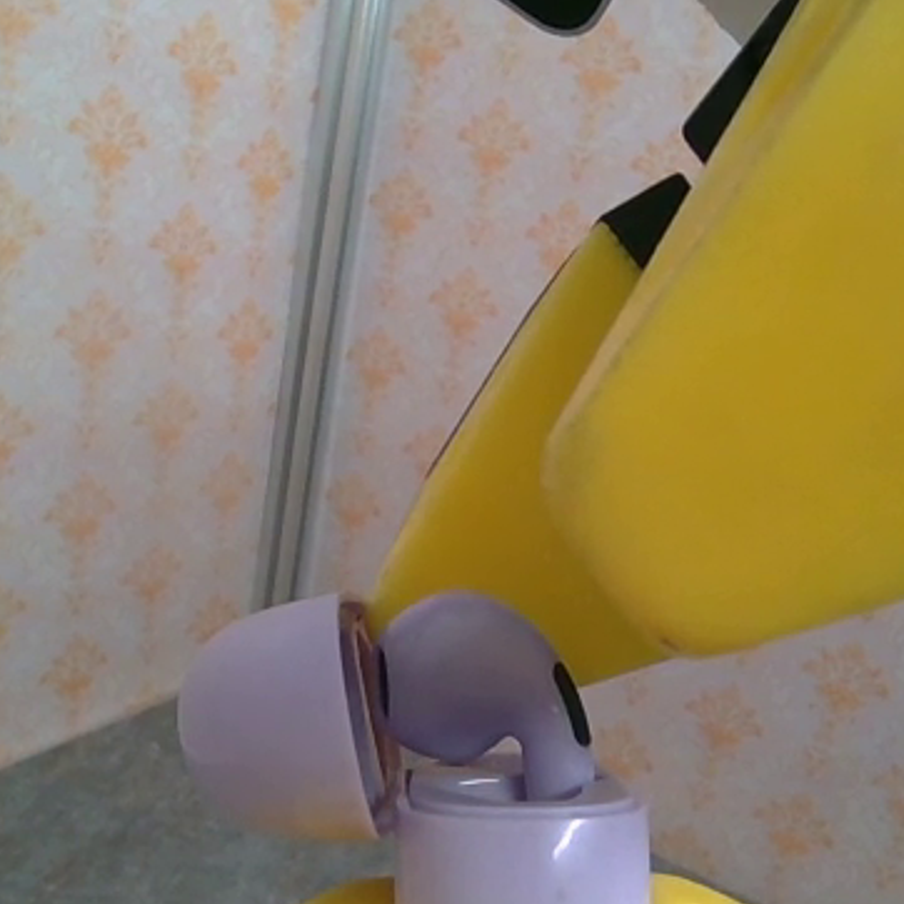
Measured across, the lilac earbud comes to 13 mm.
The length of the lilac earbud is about 18 mm.
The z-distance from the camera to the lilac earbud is 77 mm.
